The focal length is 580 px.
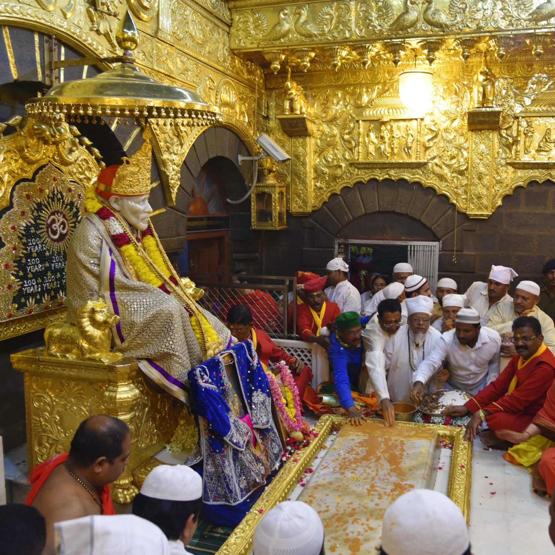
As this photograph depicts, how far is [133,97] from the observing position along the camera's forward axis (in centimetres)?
349

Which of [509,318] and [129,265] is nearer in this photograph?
[129,265]

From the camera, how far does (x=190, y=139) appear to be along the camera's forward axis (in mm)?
6117

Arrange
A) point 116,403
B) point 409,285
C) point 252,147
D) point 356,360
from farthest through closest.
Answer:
point 252,147
point 409,285
point 356,360
point 116,403

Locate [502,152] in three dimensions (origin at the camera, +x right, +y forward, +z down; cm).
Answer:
(289, 741, -160)

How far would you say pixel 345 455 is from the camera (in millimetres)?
3998

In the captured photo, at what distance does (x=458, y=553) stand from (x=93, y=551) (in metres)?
0.98

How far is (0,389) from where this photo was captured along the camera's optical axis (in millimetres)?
4031

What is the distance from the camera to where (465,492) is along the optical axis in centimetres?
352

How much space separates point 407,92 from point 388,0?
1.10 meters

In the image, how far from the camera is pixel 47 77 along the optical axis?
4.14 m

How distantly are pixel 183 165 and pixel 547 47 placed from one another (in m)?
4.46

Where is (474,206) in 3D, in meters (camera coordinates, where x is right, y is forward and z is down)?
(2.56, 7.53, -0.93)

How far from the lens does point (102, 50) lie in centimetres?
470

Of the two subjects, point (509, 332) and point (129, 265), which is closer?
point (129, 265)

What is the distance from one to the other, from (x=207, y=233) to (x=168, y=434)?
12.5 feet

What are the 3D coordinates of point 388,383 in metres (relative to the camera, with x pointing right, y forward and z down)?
(1.00, 5.17, 0.95)

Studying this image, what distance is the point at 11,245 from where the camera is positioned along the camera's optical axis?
386 centimetres

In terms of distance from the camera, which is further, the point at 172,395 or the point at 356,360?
the point at 356,360

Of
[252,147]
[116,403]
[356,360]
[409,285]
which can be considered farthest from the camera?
[252,147]

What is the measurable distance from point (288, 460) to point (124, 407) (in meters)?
1.19

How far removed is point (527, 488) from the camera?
3752 millimetres

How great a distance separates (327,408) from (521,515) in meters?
1.84
